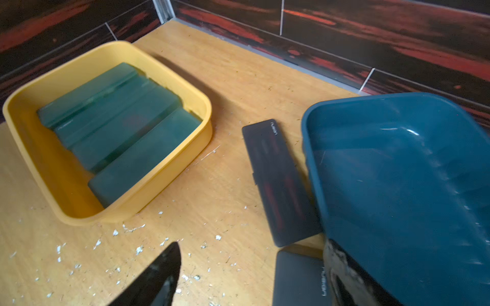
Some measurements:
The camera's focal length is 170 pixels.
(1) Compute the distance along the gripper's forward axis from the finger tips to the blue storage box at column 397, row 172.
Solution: 18.3 cm.
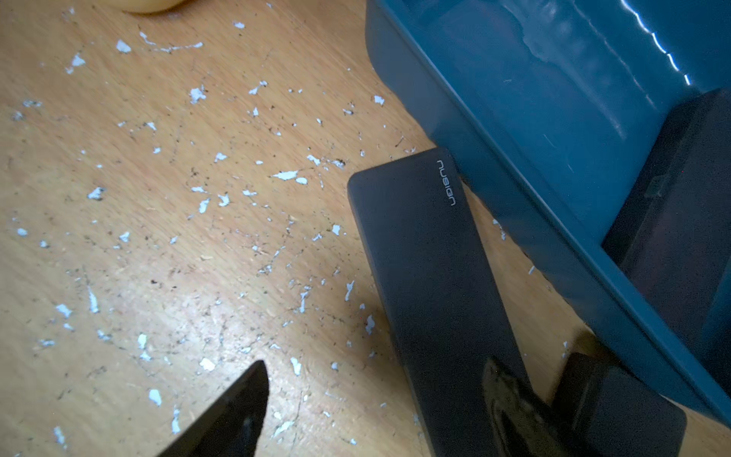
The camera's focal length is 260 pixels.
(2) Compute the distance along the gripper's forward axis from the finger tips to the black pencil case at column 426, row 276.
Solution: 6.4 cm.
